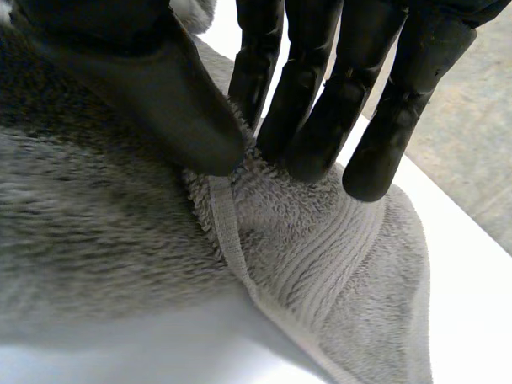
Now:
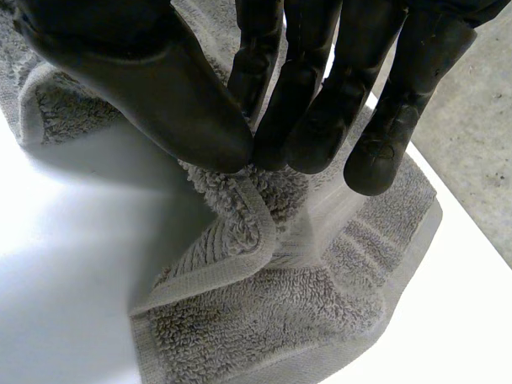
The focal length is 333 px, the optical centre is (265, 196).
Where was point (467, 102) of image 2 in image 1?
out of view
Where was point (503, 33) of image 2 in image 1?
out of view
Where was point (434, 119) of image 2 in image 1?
out of view
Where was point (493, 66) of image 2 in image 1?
out of view
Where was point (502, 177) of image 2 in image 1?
out of view
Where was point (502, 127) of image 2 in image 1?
out of view
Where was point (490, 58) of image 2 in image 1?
out of view
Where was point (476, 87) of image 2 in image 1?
out of view
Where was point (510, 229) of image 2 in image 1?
out of view
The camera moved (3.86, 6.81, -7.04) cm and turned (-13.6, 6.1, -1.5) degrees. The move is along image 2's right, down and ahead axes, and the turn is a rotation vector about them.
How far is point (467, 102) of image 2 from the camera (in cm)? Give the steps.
Match in image 1: out of view, so can't triangulate
Estimated depth ≈ 57.4 cm
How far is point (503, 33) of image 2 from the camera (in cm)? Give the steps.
Match in image 1: out of view, so can't triangulate
Estimated depth ≈ 53.4 cm
